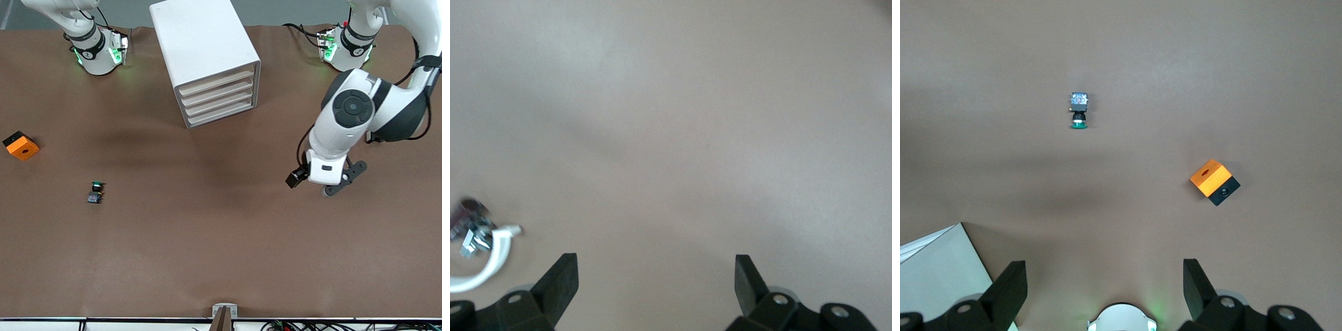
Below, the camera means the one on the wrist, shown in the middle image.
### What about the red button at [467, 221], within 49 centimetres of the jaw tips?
yes

